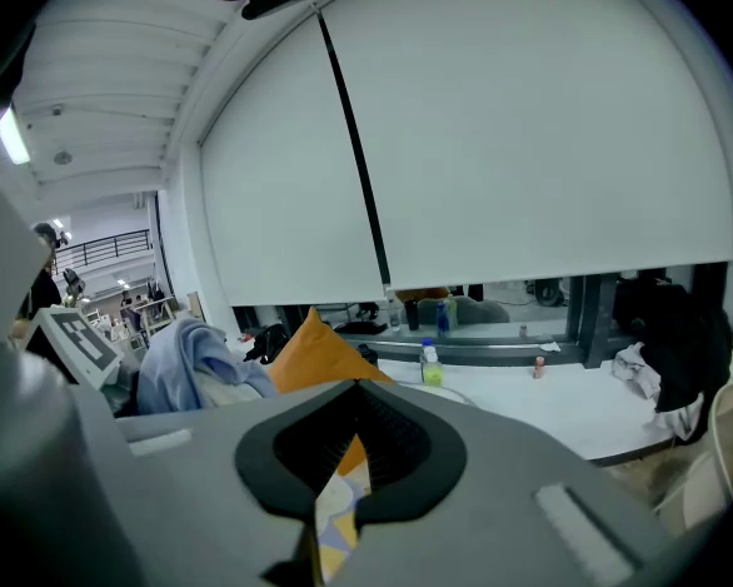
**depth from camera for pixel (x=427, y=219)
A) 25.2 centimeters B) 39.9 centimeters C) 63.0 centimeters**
C

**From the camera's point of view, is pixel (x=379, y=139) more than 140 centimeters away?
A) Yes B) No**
B

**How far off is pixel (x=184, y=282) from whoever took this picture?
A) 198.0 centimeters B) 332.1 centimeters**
A

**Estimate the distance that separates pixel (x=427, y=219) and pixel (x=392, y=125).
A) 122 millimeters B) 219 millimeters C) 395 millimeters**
C

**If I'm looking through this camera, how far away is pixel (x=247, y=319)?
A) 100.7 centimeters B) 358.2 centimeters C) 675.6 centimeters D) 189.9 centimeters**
D

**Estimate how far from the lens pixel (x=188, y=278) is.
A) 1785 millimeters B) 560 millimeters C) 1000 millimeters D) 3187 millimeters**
A

